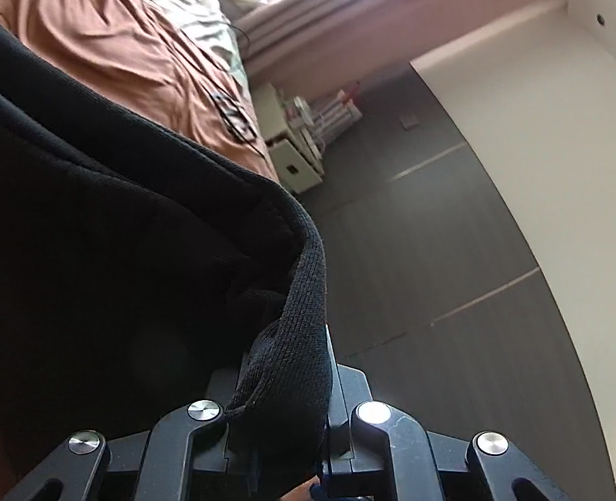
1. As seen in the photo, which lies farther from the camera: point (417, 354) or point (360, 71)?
point (360, 71)
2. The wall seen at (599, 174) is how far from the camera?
1.46 m
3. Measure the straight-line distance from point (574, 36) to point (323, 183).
1.80 m
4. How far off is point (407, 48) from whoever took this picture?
1.74 m
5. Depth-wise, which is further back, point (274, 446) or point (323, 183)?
point (323, 183)
